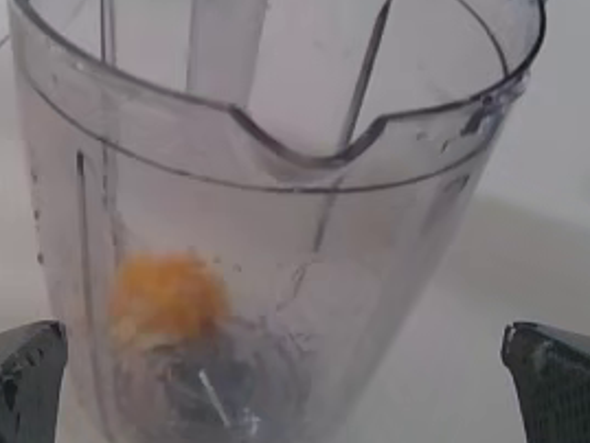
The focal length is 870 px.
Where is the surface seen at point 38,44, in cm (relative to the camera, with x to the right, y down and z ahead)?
(-5.0, -3.4, 16.6)

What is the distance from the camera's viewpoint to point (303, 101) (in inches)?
11.00

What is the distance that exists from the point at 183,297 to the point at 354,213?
0.156ft

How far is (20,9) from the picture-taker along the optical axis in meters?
0.168

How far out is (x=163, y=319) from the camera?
0.209m

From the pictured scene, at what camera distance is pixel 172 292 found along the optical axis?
0.199 metres

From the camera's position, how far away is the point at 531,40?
19.8 centimetres

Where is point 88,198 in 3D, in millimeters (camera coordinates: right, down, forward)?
(-44, -5, 184)

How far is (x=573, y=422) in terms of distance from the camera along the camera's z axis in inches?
3.44

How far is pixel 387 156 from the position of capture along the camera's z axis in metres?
0.164

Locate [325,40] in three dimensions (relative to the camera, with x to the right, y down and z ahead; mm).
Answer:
(8, -54, 266)

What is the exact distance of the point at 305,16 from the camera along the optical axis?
0.867 ft

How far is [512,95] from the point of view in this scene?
18.0 centimetres
